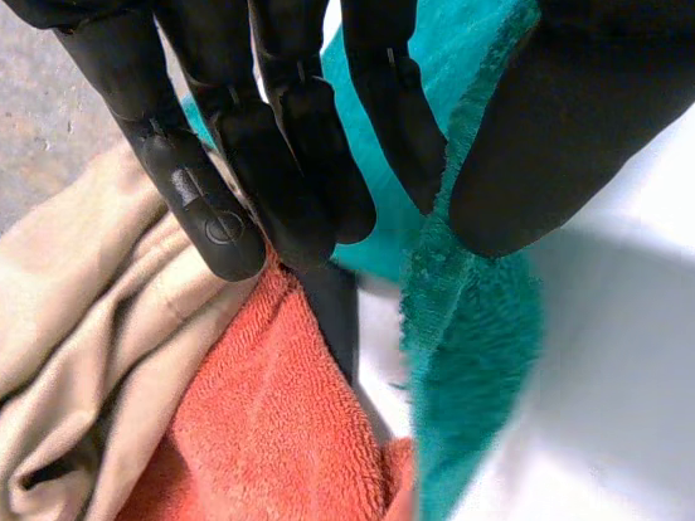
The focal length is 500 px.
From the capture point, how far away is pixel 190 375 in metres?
0.233

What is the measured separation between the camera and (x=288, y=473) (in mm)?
184

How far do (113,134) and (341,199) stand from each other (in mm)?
505

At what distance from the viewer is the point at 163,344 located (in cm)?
23.3

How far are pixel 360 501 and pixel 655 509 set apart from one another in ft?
0.295

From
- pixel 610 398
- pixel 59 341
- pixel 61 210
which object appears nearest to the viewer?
pixel 610 398

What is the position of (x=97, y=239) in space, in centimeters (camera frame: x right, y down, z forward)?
(-12.2, -1.0, 24.4)

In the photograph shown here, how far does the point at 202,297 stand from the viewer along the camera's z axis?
0.749 feet

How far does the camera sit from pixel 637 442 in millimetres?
147

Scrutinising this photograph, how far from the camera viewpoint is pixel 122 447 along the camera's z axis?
218 mm

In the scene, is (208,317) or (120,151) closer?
(208,317)

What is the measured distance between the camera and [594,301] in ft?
0.560

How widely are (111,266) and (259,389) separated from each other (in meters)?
0.096

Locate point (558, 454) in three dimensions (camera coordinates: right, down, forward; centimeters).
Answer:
(7.0, 6.4, 15.9)

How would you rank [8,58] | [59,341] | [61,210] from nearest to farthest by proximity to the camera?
[59,341] → [61,210] → [8,58]

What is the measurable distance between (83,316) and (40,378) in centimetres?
3.1

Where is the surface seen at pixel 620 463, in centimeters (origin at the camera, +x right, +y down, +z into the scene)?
(8.4, 6.3, 14.8)

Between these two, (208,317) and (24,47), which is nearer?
(208,317)

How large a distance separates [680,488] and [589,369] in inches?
1.64

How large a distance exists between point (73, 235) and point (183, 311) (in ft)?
0.254

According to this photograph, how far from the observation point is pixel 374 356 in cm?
22.8

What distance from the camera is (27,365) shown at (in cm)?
21.7
